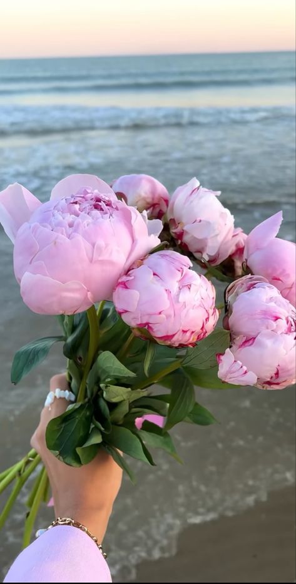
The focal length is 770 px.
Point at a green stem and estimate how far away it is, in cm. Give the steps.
Location: (91, 349)
Endpoints: (82, 400), (93, 305)
Size in pixels = √((93 - 82)² + (400 - 305)²) = 96 px
True size ≈ 9.4 cm
Depth = focal length × true size / size in pixels = 770 × 9.4 / 96 = 75.4 cm
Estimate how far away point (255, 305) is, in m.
0.622
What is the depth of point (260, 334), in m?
0.616
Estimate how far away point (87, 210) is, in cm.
61.0
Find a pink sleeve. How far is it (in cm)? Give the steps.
Location: (60, 559)
Endpoints: (12, 564), (101, 556)
Size in pixels = √((101 - 12)² + (564 - 556)²) = 89 px
True size ≈ 8.1 cm
Depth = focal length × true size / size in pixels = 770 × 8.1 / 89 = 70.1 cm
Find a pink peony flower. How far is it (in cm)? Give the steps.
Location: (167, 300)
Endpoints: (122, 276), (214, 325)
Size in pixels = √((214 - 122)² + (325 - 276)²) = 104 px
True size ≈ 8.1 cm
Depth = focal length × true size / size in pixels = 770 × 8.1 / 104 = 60.0 cm
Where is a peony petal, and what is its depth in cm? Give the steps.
Location: (54, 295)
Endpoints: (20, 288), (92, 303)
Size in pixels = √((92 - 20)² + (303 - 288)²) = 74 px
True size ≈ 5.7 cm
Depth = focal length × true size / size in pixels = 770 × 5.7 / 74 = 59.3 cm
